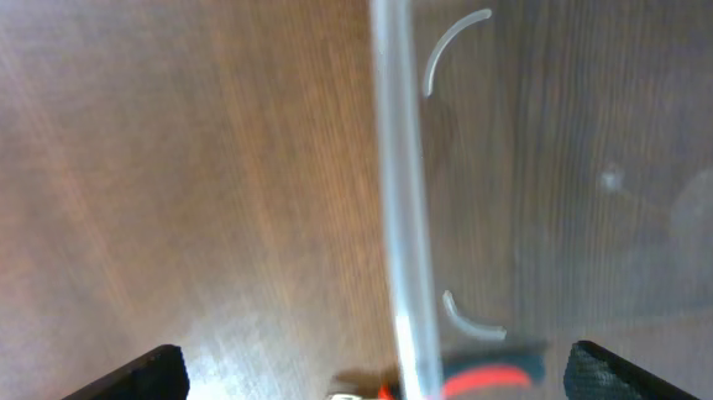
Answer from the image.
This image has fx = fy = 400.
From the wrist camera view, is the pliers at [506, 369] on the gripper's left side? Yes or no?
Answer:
no
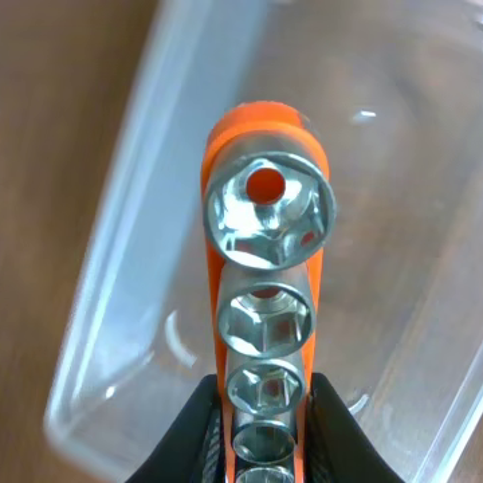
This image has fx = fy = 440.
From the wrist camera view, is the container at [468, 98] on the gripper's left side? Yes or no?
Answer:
no
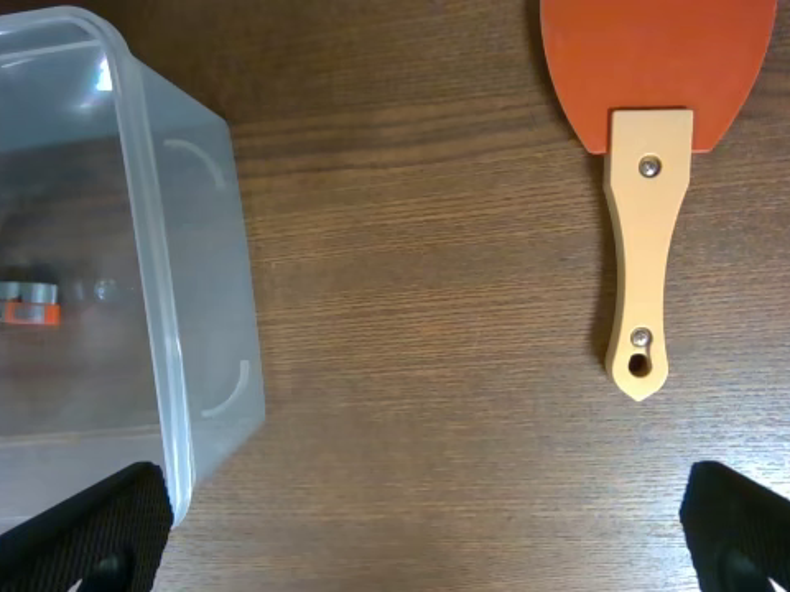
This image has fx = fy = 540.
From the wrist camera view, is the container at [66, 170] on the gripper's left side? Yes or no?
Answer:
yes
